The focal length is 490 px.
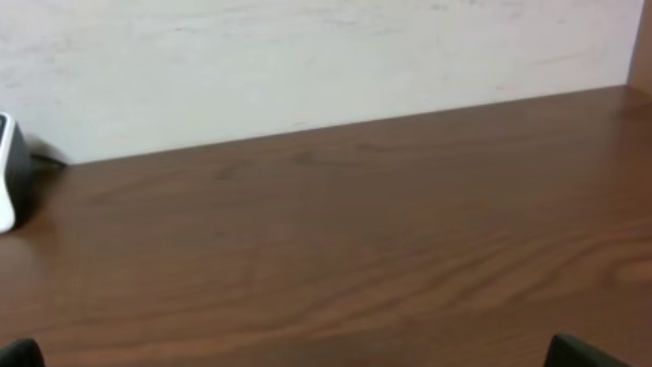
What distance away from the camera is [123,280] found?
1.231 feet

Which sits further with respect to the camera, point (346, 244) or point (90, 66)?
point (90, 66)

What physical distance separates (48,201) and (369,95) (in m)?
0.39

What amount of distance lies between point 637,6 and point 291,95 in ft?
1.44

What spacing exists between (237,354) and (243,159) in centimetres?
28.9

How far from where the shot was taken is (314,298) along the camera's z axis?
347 millimetres

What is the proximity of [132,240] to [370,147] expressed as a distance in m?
0.28

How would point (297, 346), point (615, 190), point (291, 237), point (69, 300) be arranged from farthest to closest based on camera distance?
point (615, 190), point (291, 237), point (69, 300), point (297, 346)

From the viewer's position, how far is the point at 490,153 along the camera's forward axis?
534 mm

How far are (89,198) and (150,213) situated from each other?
89 mm

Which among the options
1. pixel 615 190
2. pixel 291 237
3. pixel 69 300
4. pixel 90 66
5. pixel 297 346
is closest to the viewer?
pixel 297 346

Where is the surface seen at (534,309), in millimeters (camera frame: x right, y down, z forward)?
(138, 84, 329)

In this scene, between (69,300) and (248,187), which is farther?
(248,187)

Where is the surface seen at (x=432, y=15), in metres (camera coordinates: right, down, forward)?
(0.122, -0.195, 0.587)

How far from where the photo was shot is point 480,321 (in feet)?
1.05

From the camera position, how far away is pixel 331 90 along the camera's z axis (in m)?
0.60

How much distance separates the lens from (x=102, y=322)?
1.099 feet

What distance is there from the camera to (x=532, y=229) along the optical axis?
40.9cm

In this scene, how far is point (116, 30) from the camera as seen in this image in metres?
0.52

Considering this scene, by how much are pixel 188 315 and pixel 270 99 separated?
321mm

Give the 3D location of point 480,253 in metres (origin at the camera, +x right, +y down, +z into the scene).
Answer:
(0.119, 0.055, 0.384)

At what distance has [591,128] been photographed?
575mm

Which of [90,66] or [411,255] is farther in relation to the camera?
[90,66]
